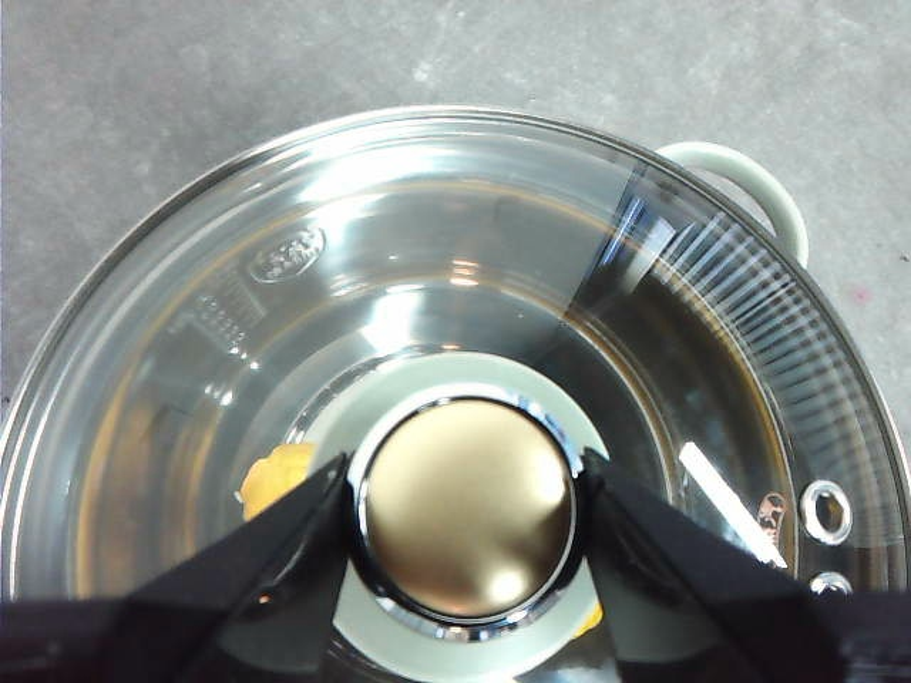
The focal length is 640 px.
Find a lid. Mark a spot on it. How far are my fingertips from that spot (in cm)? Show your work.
Where the fingertips would meet: pixel (471, 497), depth ~ 12.3 cm
Lid: pixel (188, 345), depth ~ 20.5 cm
Forward = object depth - fingertip depth = 20.5 - 12.3 = 8.2 cm
Right of the fingertips ~ -8.9 cm
Down from the fingertips ~ -2.9 cm
Distance = sqrt(forward**2 + right**2 + down**2) = sqrt(8.2**2 + (-8.9)**2 + (-2.9)**2) = 12.4 cm
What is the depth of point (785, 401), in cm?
19.4
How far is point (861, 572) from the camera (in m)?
0.178
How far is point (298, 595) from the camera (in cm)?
11.2
